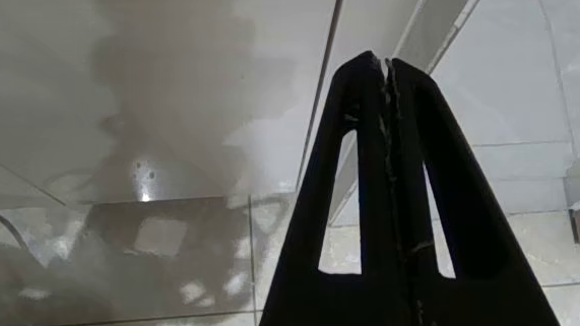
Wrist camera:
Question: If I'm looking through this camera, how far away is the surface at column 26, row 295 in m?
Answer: Roughly 1.065 metres from the viewpoint.

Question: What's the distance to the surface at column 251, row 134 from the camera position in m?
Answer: I'd estimate 0.725 metres.

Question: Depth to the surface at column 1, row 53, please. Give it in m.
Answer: 0.470 metres or so.

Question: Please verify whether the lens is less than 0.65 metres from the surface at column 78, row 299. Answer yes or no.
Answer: no

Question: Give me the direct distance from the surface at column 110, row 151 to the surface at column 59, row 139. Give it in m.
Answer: Roughly 0.069 metres in a straight line.

